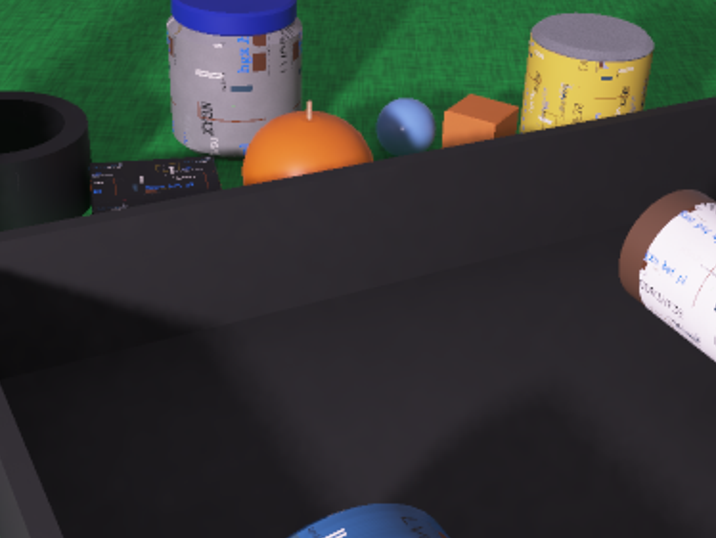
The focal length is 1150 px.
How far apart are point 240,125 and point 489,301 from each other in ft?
0.715

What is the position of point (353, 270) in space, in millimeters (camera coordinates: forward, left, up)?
(615, 2, -1)

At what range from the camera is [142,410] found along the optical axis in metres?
0.533

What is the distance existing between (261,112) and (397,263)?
170 millimetres

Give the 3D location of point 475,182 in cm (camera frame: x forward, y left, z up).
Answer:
(62.4, -6.4, 4.7)

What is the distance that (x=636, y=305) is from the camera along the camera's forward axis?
62.0 centimetres

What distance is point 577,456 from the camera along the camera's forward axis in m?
0.512

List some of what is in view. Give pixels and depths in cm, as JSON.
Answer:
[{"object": "jar", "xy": [232, 62], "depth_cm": 71.7}, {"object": "ball", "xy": [406, 127], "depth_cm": 74.5}]

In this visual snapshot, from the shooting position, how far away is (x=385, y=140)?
0.754 metres

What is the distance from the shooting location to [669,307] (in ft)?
1.633

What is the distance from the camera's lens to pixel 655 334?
0.597 metres

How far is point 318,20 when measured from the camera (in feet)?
3.264

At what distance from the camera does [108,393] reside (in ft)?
1.783

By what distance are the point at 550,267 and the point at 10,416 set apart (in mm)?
334
